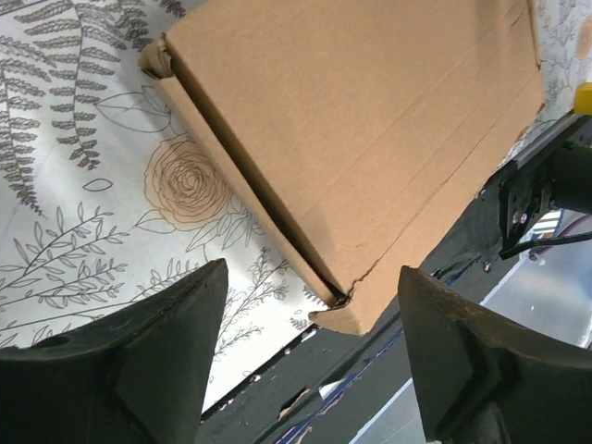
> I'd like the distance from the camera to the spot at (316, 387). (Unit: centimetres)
25.6 cm.
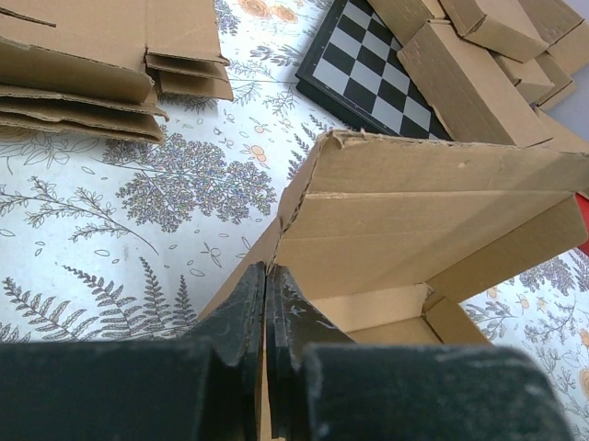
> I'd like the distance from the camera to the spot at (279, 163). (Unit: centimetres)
33.9 cm.
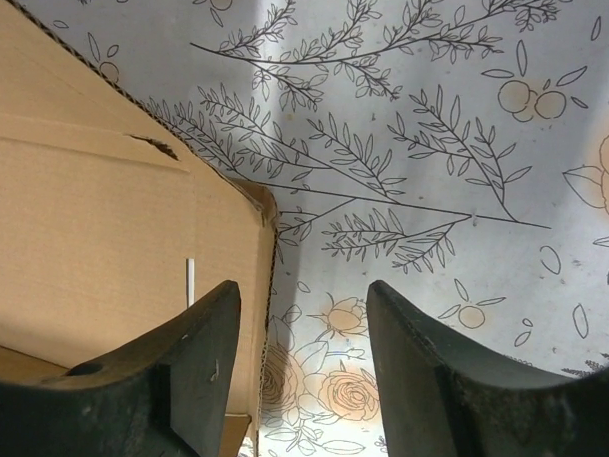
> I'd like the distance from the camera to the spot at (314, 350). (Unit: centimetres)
18.5 cm.
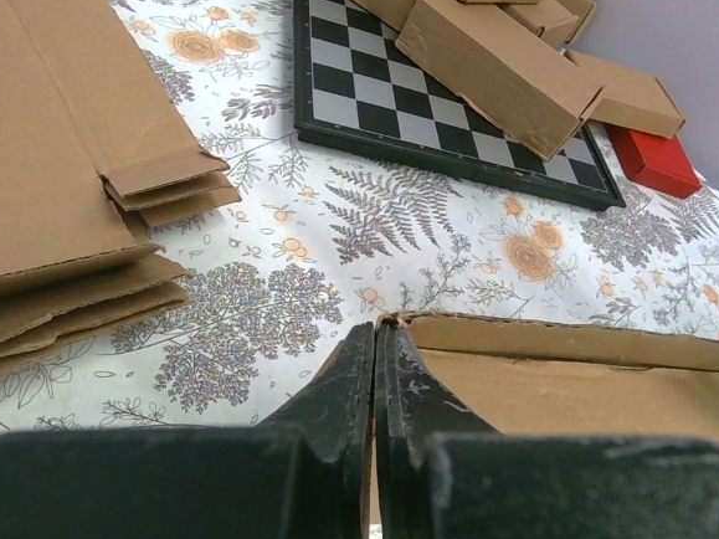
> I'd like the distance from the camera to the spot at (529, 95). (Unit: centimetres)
45.2 cm.
